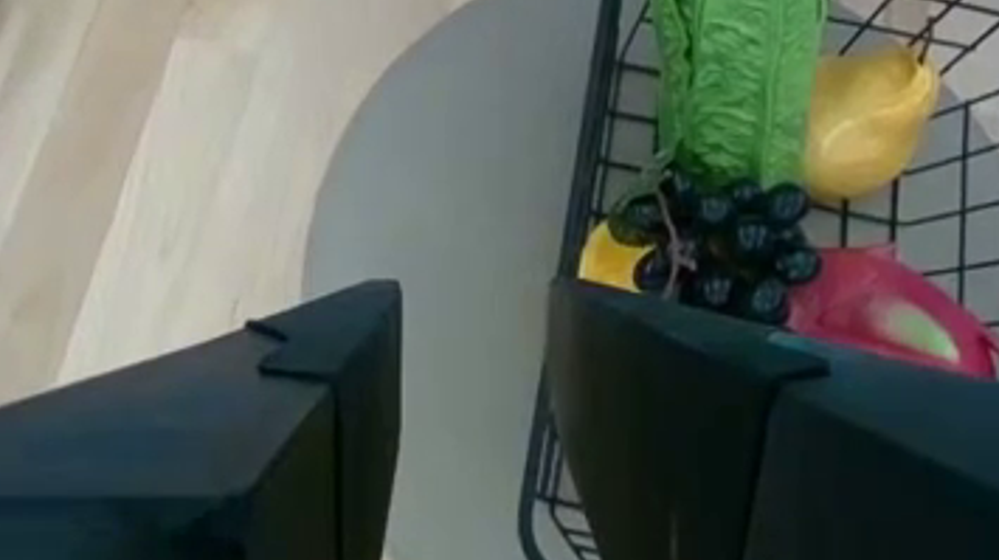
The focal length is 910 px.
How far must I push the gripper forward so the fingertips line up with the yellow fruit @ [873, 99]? 304 mm
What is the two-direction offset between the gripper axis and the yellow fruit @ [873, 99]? right by 209 mm / down by 52 mm
